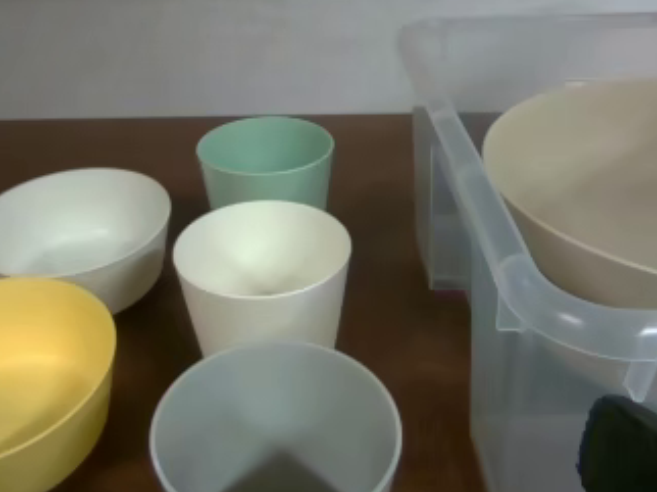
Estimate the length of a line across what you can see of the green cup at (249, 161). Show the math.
Real span ≈ 7.6 cm
Edges: (200, 161), (329, 163)
Apparent span = √((329 − 200)² + (163 − 161)²) = 129 px
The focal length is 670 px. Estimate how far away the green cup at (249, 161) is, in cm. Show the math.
Distance from the camera = focal length × real span ÷ apparent span = 670 × 7.6 ÷ 129 = 39.5 cm
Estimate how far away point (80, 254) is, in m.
0.436
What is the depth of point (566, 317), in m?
0.183
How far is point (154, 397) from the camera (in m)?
0.331
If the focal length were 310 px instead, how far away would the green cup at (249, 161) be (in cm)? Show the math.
Distance from the camera = focal length × real span ÷ apparent span = 310 × 7.6 ÷ 129 = 18.3 cm
